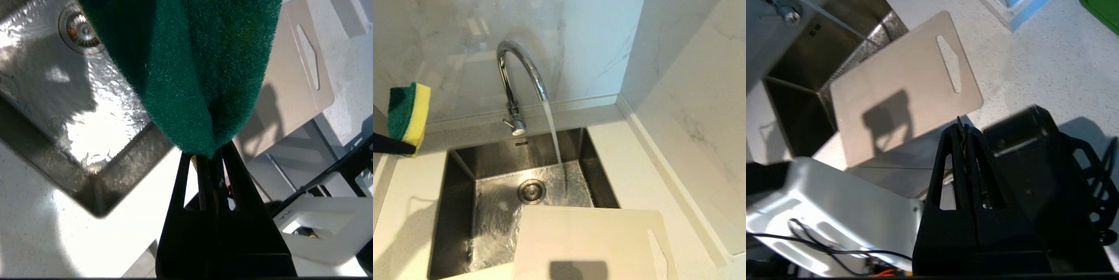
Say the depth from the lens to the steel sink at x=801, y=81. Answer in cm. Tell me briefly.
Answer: That's 98.0 cm.
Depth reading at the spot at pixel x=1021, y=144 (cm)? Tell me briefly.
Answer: Approximately 27.5 cm.
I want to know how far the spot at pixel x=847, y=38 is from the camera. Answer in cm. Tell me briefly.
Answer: I'd estimate 91.9 cm.
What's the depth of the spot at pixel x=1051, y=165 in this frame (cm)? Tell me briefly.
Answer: Depth: 26.7 cm.
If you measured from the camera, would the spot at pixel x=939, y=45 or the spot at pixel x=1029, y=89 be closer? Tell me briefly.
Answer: The spot at pixel x=1029, y=89 is nearer.
